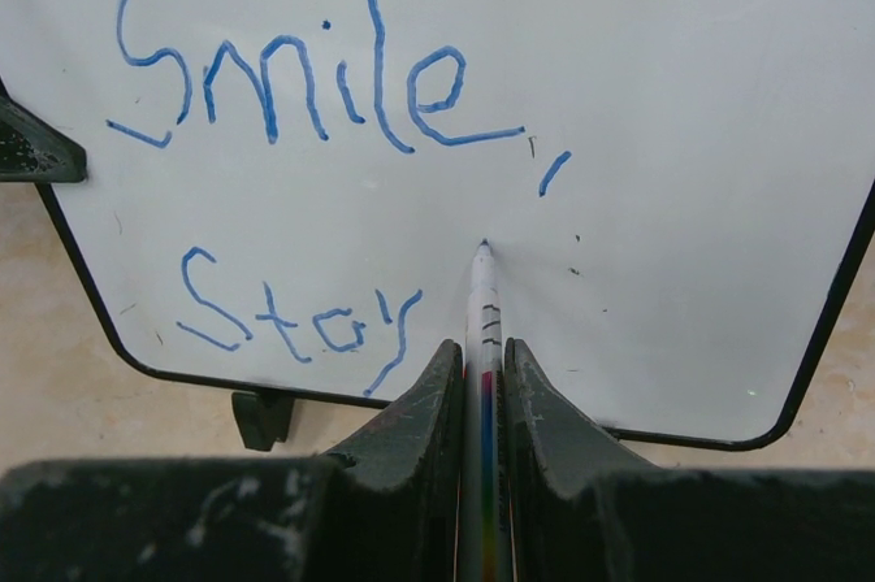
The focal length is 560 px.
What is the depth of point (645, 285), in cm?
20.5
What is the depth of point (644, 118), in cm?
17.3
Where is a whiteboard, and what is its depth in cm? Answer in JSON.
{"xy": [343, 114], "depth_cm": 18.7}
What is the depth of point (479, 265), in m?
0.197
